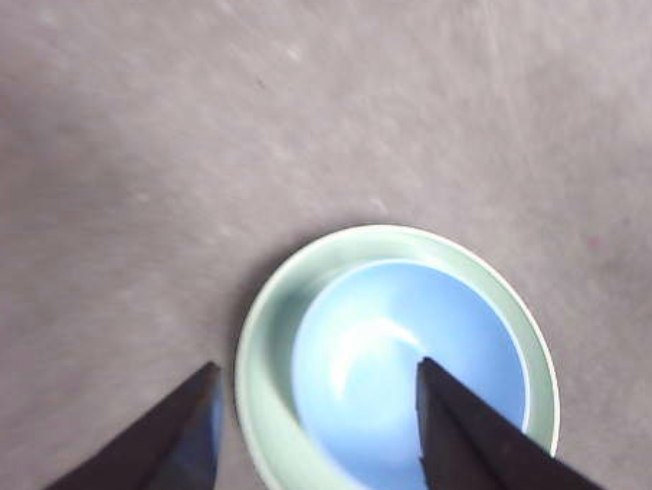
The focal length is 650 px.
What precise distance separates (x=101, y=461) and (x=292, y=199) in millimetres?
371

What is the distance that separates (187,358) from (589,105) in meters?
0.385

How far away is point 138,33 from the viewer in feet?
1.563

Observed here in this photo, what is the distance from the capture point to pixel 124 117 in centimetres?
44.8

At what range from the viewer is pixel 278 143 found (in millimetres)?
468

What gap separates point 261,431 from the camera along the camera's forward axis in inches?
14.78

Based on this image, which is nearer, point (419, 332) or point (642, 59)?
point (419, 332)

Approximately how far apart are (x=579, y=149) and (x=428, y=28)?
0.158 m

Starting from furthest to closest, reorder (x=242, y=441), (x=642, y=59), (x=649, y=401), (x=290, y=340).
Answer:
1. (x=642, y=59)
2. (x=649, y=401)
3. (x=290, y=340)
4. (x=242, y=441)

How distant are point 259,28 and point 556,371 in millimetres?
332

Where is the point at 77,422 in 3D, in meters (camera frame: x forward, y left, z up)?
(0.370, 0.139, -0.099)

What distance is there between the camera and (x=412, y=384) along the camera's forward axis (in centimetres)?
42.0

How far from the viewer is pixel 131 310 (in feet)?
1.313

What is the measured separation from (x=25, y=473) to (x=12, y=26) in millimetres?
300

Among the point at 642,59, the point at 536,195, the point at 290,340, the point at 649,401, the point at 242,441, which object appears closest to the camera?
the point at 242,441

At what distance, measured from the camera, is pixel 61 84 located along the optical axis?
44.7 centimetres

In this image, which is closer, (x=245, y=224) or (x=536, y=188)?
(x=245, y=224)

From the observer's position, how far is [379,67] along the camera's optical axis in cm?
51.3

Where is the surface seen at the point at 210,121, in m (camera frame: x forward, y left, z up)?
(0.462, 0.082, 0.088)

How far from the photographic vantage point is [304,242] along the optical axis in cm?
44.3

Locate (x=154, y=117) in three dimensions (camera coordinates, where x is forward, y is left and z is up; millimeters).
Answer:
(453, 120, 89)

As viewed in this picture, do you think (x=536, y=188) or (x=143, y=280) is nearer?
(x=143, y=280)

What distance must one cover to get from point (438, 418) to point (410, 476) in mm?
287
